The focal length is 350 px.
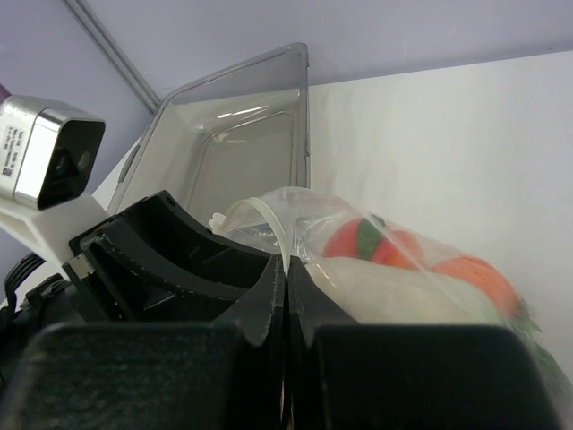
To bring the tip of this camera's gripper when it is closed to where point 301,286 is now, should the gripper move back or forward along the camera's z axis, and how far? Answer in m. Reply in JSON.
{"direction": "back", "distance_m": 0.043}

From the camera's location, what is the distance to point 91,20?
739mm

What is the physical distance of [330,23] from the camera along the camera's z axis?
23.04 inches

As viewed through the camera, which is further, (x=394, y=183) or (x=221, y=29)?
(x=221, y=29)

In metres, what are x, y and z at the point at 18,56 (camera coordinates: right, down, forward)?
(-0.506, -0.302, 0.647)

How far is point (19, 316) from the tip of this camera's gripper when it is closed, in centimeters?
14.6

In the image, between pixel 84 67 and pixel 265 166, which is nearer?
pixel 265 166

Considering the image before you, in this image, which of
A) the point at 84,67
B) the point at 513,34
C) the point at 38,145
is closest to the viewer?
the point at 38,145

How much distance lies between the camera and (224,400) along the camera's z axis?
0.032 metres

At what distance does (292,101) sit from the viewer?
65.9 cm

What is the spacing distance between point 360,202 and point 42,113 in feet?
1.209

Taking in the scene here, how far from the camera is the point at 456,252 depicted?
0.357m

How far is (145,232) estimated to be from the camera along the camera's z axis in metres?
0.194

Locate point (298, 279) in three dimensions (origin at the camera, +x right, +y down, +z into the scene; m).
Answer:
(0.003, 0.019, 0.113)

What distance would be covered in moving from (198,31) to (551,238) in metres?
0.679

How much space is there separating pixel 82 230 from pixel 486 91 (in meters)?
0.535

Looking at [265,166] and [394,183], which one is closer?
[394,183]

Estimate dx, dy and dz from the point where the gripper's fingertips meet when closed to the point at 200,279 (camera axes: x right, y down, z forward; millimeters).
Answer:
(-37, 7, 3)

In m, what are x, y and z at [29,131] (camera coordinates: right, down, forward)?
(-0.105, -0.035, 0.140)

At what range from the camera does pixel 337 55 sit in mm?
629

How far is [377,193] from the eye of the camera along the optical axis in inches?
17.87

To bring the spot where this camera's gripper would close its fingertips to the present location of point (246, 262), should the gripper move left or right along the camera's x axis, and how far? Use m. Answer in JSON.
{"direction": "left", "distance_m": 0.024}

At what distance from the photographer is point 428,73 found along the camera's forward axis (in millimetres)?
571

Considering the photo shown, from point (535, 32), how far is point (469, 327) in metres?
0.634

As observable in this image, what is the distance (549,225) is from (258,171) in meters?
0.397

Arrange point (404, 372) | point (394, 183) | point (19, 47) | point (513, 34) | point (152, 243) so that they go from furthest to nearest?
point (19, 47)
point (513, 34)
point (394, 183)
point (152, 243)
point (404, 372)

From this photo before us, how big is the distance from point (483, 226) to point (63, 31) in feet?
2.775
